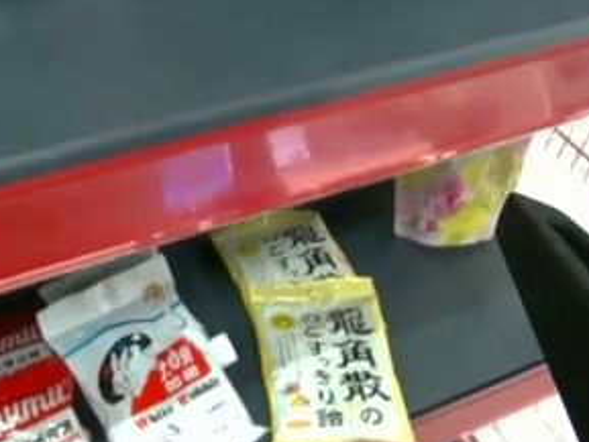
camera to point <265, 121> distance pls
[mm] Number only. 282
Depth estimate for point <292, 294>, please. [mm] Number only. 725
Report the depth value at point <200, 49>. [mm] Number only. 314
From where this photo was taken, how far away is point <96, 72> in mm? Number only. 298
